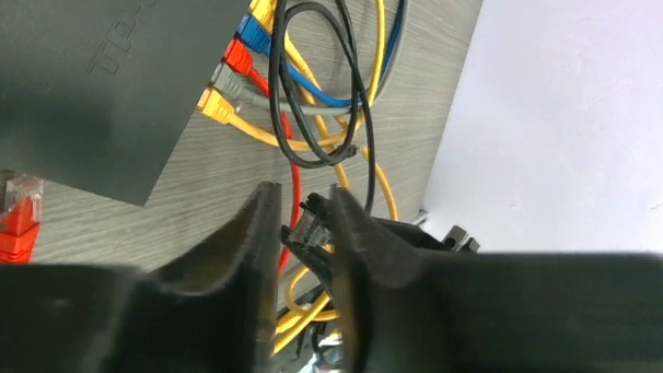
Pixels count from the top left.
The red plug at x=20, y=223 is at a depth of 0.16 m.
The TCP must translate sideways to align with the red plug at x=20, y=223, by 0.10 m to the left.
